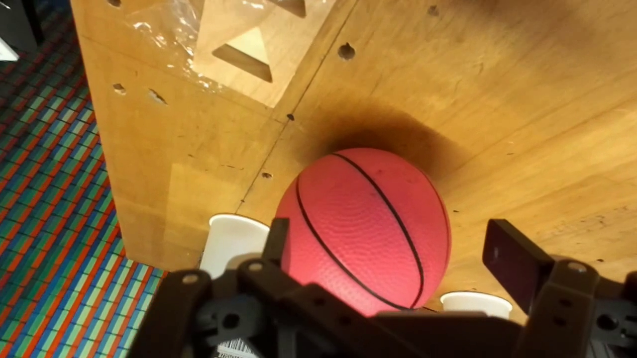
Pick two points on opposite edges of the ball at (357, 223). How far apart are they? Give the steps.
Actual size: about 10.4 cm
Endpoints: (288, 189), (446, 267)
Size in the image = sqrt((446 - 288)^2 + (267 - 189)^2) = 176 px
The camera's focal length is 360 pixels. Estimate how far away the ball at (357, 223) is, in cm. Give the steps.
Depth = focal length * actual size / size in the image = 360 * 10.4 / 176 = 21.3 cm
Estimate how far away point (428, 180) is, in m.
0.224
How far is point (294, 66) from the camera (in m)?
0.192
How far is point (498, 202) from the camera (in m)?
0.285
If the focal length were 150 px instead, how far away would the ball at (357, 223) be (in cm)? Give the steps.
Depth = focal length * actual size / size in the image = 150 * 10.4 / 176 = 8.9 cm
